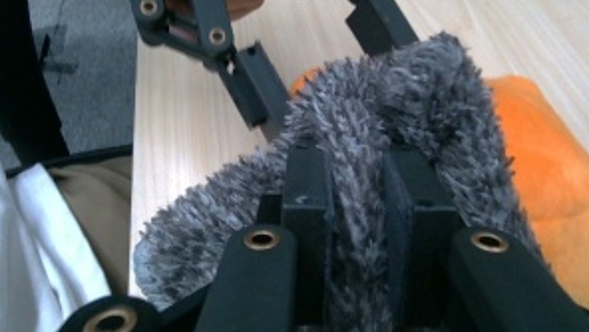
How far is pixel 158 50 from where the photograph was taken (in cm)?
32.7

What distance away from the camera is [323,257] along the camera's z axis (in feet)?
0.250

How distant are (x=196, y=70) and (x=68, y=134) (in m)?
0.994

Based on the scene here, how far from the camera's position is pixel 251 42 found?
12.86 inches

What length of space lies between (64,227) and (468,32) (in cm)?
33.5

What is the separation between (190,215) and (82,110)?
1246mm

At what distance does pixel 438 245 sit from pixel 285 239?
27mm

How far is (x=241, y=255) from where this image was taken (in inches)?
2.61

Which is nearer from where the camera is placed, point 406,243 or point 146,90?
point 406,243

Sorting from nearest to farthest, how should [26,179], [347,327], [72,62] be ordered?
[347,327]
[26,179]
[72,62]

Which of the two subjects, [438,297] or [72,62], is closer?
[438,297]

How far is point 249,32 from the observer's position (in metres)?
0.333

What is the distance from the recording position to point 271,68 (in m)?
0.135

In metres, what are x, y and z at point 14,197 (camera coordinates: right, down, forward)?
(-0.217, 0.024, 0.341)

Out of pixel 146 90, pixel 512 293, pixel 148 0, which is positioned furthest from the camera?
pixel 146 90

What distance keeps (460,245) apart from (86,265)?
30.5 centimetres

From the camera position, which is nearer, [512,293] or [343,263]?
[512,293]

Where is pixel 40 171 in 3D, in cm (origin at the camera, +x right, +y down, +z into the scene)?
(-21.0, 0.5, 36.2)

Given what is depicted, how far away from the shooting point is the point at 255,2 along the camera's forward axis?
0.207 m

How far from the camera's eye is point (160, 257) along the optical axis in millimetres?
99

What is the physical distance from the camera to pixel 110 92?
4.034 ft

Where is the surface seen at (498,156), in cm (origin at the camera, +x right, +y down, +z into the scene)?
(4.7, -0.2, 9.7)

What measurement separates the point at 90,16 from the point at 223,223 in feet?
5.163
